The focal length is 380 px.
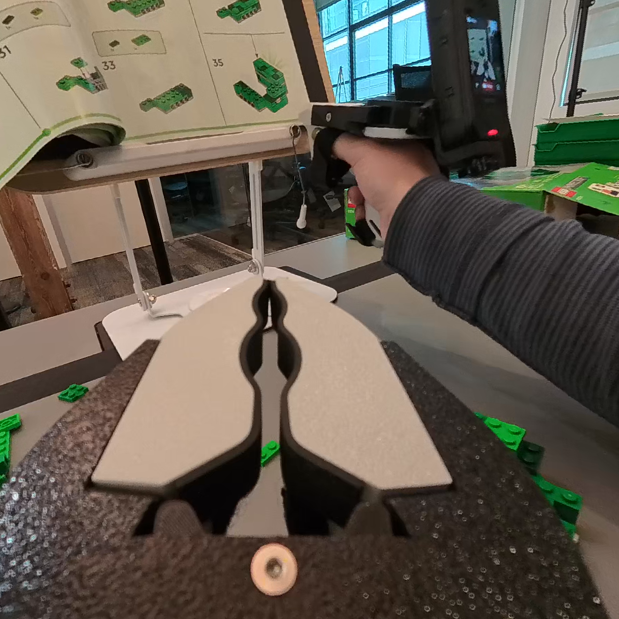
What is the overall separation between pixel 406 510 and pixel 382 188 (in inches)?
9.60

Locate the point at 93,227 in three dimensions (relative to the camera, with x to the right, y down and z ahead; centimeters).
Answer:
(-201.9, -76.4, 328.7)

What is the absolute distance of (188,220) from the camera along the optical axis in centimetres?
385.8

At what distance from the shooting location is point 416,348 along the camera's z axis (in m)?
0.31

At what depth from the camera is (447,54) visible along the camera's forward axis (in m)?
0.23

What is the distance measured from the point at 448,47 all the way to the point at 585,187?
1.013ft

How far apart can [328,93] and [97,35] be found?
222mm

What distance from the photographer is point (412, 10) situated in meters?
4.70

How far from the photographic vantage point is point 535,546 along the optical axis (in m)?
0.06

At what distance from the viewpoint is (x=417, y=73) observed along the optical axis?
140.7 centimetres

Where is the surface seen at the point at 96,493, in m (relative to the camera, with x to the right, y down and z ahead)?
(-0.035, 0.030, 0.059)

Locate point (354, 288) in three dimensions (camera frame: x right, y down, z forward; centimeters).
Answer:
(4.6, -2.4, 43.0)

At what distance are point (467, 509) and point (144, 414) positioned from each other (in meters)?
0.06

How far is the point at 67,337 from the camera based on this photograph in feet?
1.22

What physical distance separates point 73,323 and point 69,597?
431 mm

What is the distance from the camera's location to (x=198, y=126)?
0.32 m

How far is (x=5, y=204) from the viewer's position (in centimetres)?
180.7

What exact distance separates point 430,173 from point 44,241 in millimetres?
2336
